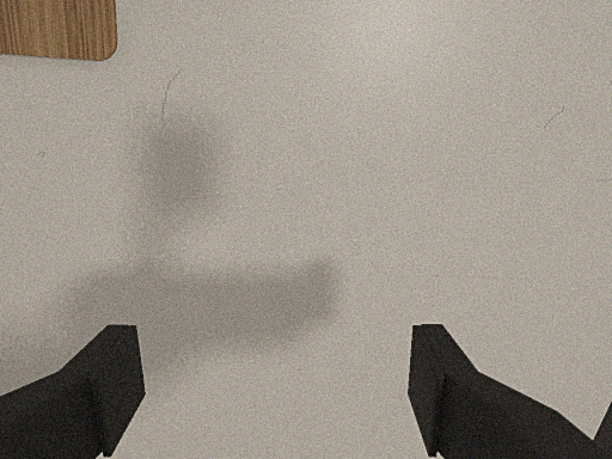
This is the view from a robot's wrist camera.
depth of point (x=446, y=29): 19 cm
